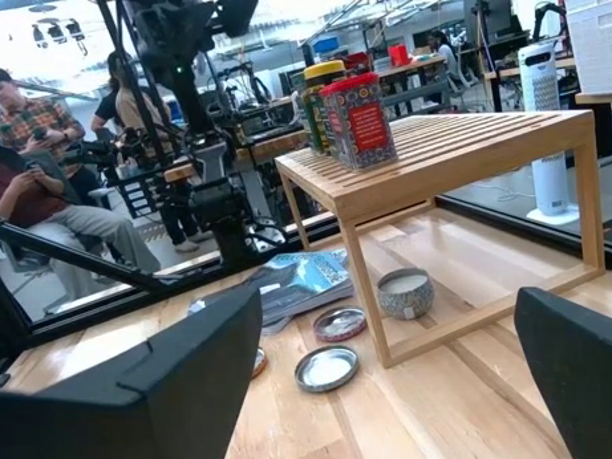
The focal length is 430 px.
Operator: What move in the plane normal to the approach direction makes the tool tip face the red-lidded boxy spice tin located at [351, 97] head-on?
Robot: left 1.1 cm and up 3.8 cm
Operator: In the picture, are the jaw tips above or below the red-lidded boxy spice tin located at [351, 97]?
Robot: below
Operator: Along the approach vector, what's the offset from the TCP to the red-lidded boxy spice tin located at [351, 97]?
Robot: 29.9 cm
